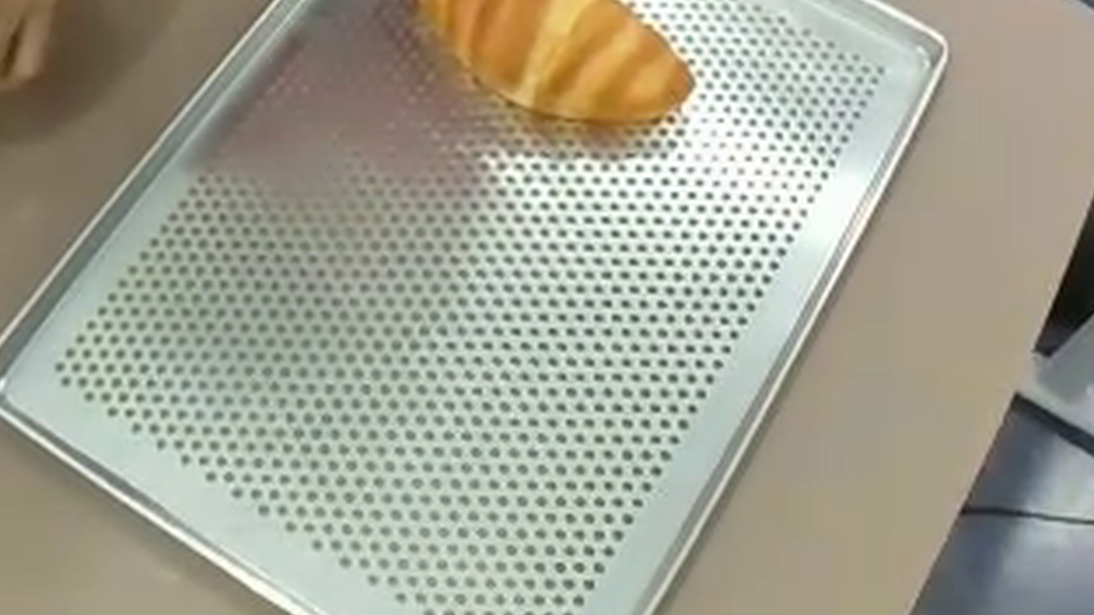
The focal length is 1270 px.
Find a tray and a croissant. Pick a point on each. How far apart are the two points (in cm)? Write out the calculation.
Tray: pixel (431, 351), depth ≈ 55.6 cm
Croissant: pixel (540, 33), depth ≈ 56.3 cm
Offset in the image plane ≈ 15.3 cm
Depth offset = 56.3 - 55.6 = 0.7 cm
Total distance = √(offset in the image plane² + depth offset²) = √(15.3² + 0.7²) = 15.3 cm
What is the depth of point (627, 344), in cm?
55.0
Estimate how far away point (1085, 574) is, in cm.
133.8
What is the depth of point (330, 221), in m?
0.584
